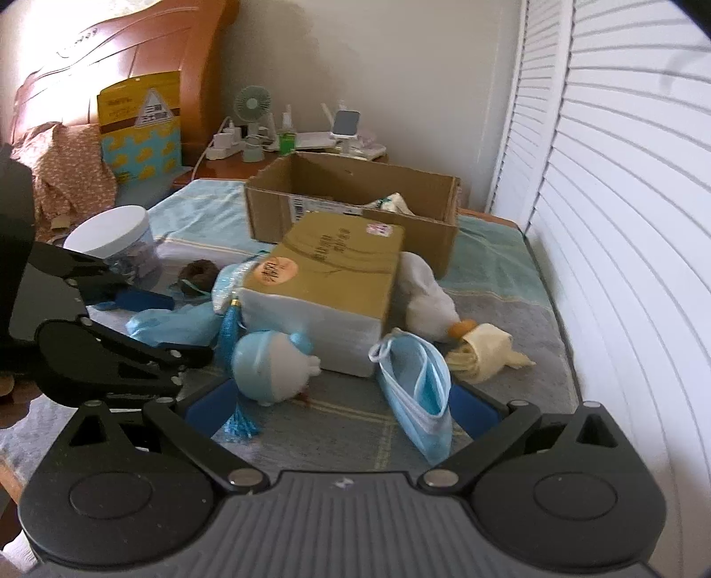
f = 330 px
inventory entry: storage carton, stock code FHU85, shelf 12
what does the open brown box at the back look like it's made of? it looks like it's made of cardboard.
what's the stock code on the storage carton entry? FHU85
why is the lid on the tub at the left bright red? it's not red, it's white
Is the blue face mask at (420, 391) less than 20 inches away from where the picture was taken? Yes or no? yes
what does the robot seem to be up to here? sorting or picking up small items
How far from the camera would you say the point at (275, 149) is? 34.1 inches
